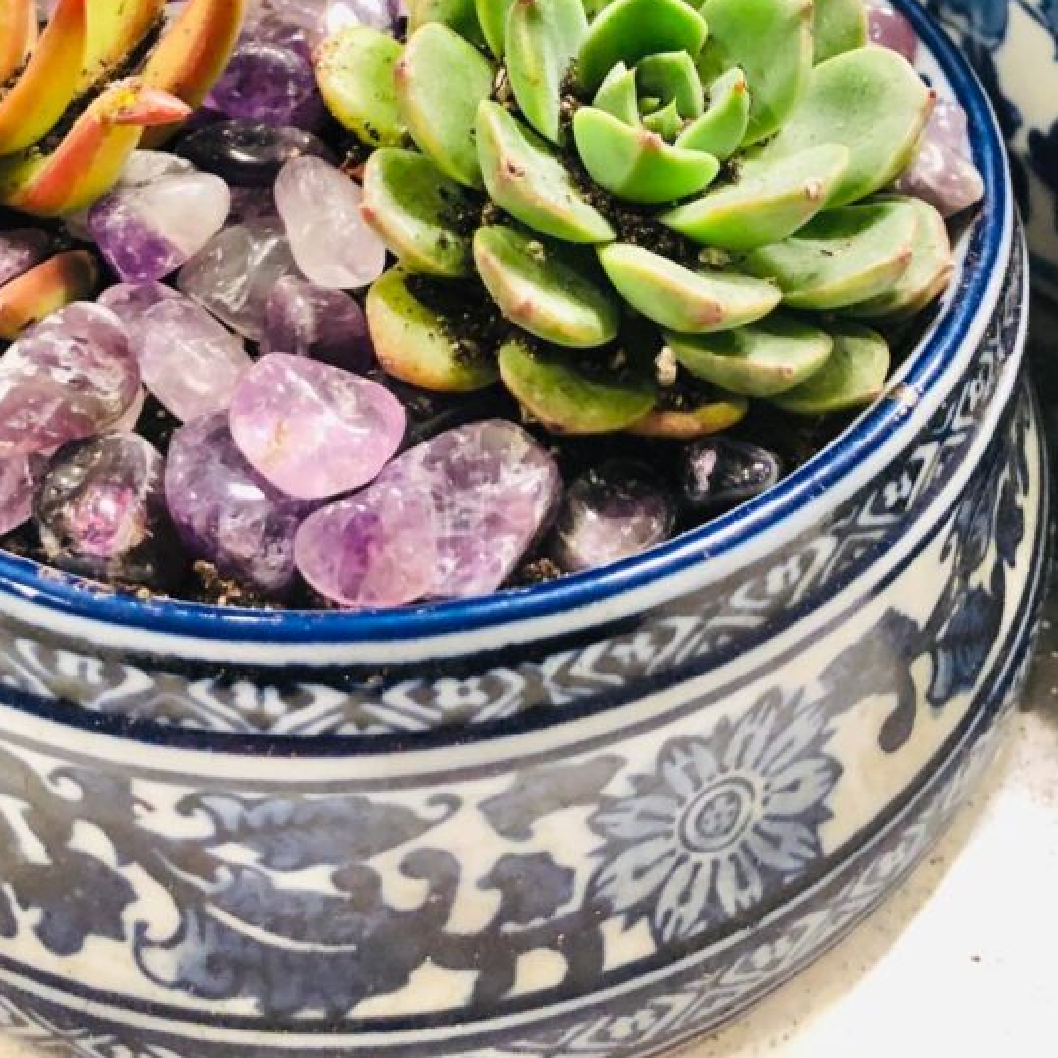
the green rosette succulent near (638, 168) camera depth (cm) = 29.3
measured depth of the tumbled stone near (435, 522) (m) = 0.291
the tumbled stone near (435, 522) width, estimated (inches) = 0.6
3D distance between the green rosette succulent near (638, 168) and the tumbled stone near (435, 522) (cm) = 4.2
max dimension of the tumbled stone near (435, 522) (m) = 0.028
